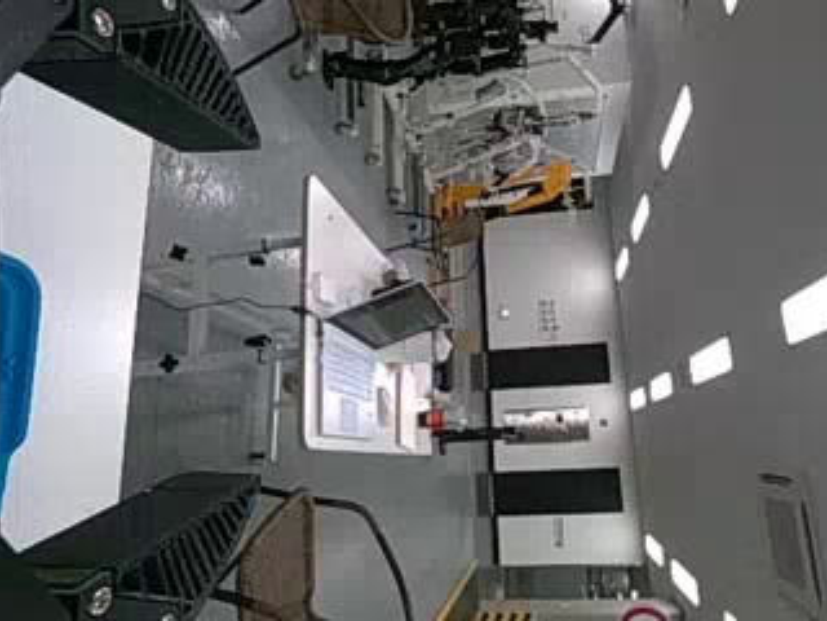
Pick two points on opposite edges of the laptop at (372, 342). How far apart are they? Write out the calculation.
Physical size ≈ 34.4 cm
Edge pixels: (321, 417), (413, 283)
Size in pixels = √((413 − 321)² + (417 − 283)²) = 163 px
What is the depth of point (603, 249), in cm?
928.7
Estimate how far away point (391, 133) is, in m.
4.691
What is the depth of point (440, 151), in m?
5.686
